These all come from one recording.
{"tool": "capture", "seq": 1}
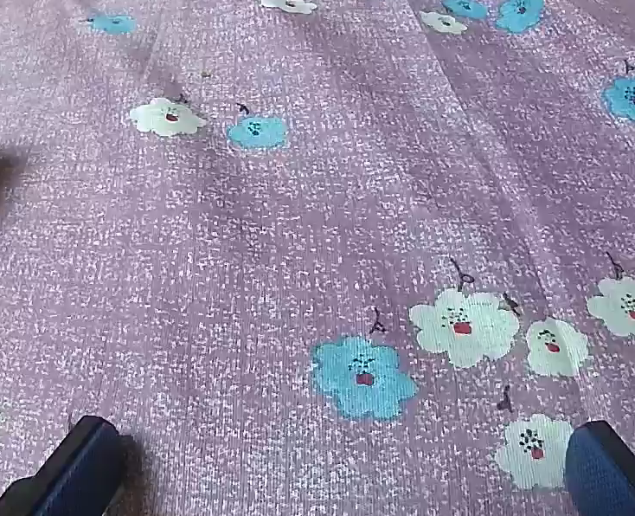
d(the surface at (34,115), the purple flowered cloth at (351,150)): 13.3 cm
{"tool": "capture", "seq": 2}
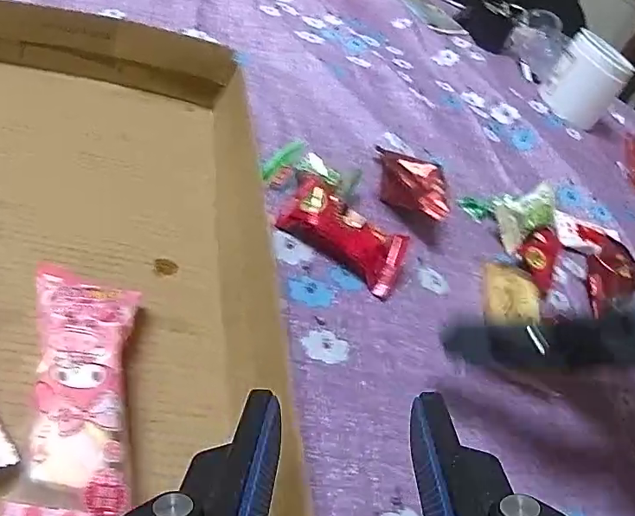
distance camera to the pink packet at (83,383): 15.4 cm
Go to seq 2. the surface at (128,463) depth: 14.9 cm
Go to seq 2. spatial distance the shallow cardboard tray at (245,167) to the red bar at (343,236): 5.9 cm
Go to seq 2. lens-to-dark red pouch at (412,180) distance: 30.3 cm
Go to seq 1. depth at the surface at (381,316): 13.3 cm
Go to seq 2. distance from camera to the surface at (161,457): 16.8 cm
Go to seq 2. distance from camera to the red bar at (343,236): 26.4 cm
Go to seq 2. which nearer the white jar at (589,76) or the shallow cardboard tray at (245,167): The shallow cardboard tray
